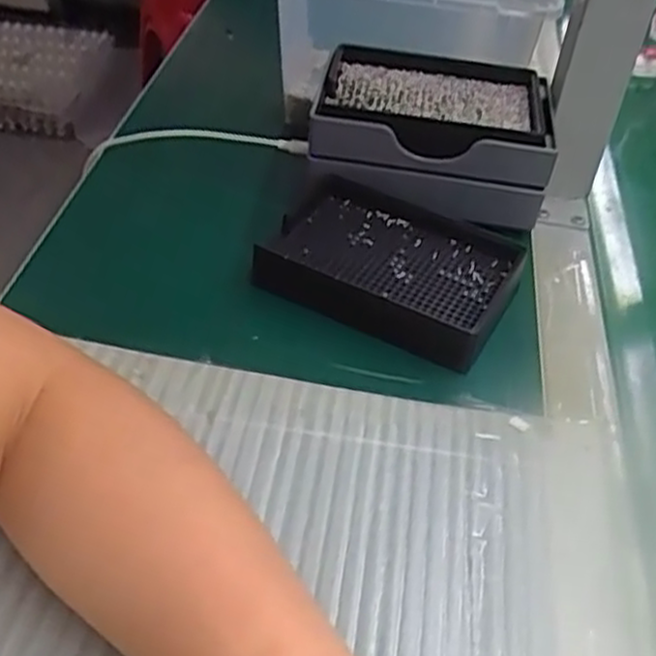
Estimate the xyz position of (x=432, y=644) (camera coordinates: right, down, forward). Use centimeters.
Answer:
(4.1, 12.5, 29.8)

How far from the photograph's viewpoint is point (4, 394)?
28.1cm

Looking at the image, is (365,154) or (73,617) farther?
(365,154)

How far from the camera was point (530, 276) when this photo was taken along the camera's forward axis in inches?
18.05

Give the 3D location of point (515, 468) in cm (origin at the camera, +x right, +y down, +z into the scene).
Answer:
(9.0, 6.8, 36.4)

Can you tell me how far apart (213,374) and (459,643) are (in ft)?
0.594

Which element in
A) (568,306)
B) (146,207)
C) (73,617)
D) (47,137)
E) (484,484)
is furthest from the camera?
(47,137)

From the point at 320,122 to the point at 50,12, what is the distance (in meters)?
2.051

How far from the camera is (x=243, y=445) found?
36.9 cm

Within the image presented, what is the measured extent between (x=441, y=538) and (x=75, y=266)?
42.4 centimetres

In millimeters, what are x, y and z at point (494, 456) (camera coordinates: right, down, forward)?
(81, 62, 367)

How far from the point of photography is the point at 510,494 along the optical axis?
0.354 meters

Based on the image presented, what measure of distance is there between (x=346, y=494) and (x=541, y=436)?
10.8 centimetres

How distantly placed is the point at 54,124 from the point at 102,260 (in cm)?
147.5

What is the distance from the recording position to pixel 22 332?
29.8 cm

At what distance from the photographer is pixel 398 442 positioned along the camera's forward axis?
1.230 feet

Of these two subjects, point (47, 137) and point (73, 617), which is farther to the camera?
point (47, 137)

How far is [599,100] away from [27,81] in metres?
1.861

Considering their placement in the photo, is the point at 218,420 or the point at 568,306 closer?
the point at 218,420

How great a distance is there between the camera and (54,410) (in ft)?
0.914

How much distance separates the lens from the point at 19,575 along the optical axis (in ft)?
0.991

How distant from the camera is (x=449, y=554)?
1.081 feet

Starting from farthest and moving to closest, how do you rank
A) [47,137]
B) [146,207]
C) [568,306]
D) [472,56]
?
[47,137] → [146,207] → [472,56] → [568,306]
